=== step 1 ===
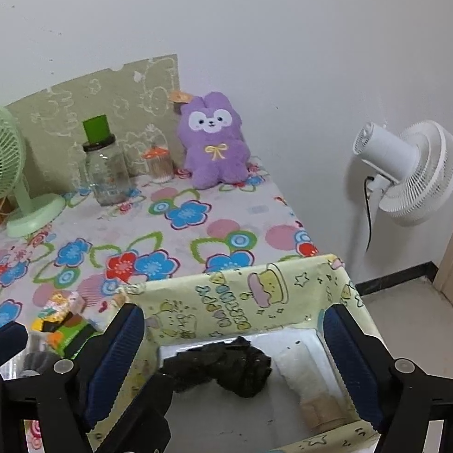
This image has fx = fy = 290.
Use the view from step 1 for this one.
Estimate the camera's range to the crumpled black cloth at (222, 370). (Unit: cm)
about 22.4 cm
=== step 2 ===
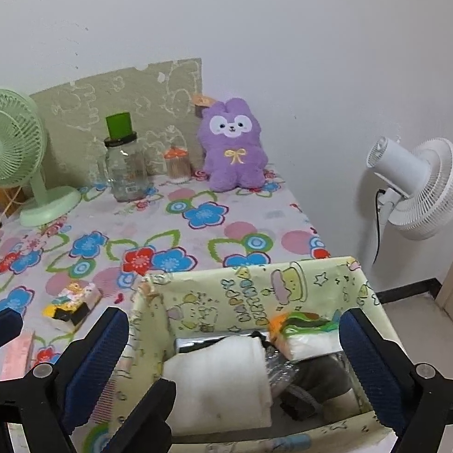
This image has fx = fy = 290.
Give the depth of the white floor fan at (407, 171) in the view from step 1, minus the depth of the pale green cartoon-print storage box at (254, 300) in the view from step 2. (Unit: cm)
32.6 cm
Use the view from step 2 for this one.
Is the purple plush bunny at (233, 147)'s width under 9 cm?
no
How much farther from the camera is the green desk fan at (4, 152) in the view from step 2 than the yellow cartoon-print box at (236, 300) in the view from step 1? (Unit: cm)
15.4 cm
